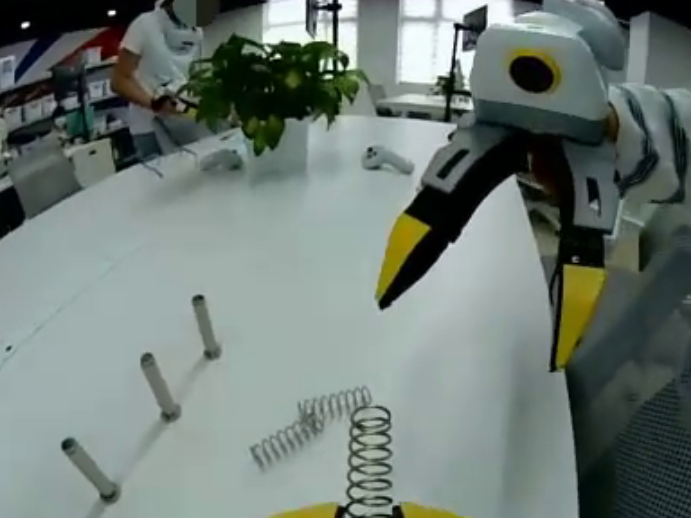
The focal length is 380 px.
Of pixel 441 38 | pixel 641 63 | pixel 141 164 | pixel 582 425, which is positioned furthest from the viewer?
pixel 441 38

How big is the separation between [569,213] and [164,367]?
1.066 feet

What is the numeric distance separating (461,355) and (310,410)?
139mm

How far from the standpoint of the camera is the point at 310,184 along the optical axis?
2.518 ft

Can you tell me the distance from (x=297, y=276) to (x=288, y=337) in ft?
0.36

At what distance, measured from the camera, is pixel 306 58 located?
70.7cm

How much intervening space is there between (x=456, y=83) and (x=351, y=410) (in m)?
3.15

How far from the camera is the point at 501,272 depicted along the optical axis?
0.44 meters

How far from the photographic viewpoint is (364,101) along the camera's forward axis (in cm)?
413.1

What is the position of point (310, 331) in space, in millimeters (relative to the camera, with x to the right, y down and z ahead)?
(-32, 66, 342)

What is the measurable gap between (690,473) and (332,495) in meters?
0.23

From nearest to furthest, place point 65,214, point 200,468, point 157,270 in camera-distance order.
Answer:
point 200,468 → point 157,270 → point 65,214

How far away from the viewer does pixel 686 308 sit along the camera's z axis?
197mm

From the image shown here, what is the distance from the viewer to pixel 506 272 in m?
0.44

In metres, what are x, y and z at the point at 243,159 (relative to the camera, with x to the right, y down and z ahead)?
(-0.287, -0.289, 1.031)

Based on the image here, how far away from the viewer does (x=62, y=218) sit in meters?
0.75

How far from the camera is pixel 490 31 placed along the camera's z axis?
158mm

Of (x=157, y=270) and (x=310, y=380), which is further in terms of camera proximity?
(x=157, y=270)

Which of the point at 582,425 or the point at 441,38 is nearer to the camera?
the point at 582,425

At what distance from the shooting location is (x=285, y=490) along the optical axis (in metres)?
0.20

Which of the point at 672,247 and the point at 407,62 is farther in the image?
the point at 407,62

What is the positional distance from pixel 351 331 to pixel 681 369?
279mm

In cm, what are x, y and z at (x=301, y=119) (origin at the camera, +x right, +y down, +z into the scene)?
(-9.9, -30.8, 79.5)
